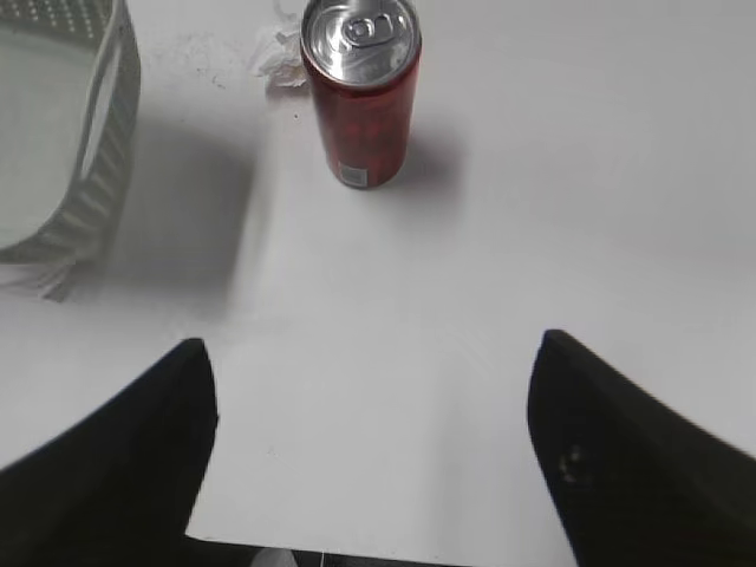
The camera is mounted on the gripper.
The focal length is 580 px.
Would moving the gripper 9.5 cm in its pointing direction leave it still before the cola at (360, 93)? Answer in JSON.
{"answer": true}
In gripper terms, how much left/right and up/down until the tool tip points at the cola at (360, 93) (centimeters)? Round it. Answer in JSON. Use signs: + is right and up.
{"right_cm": 0, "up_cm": 3}
